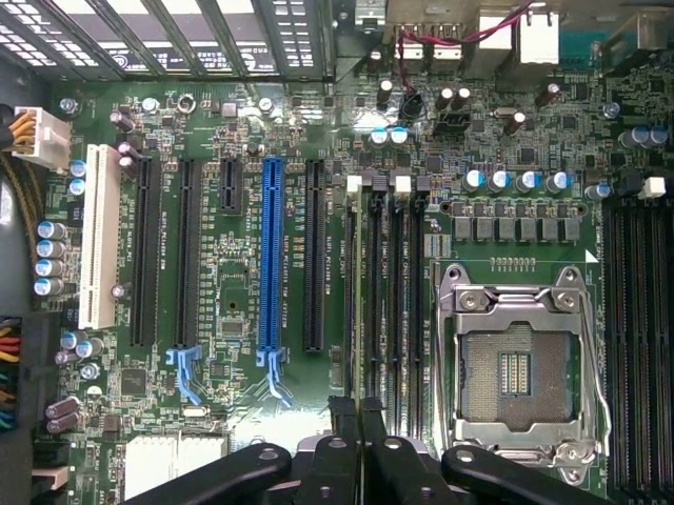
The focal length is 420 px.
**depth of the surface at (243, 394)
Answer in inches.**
Somewhere near 7.8 inches.

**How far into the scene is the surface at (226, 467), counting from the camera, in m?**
Approximately 0.088 meters.

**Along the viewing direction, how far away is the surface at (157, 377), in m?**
Estimated at 0.200 meters.

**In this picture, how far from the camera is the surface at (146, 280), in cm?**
Depth: 19.9 centimeters.

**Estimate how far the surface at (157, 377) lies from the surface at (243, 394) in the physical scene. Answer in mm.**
Somewhere around 43 millimeters.

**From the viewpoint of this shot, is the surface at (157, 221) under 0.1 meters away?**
no

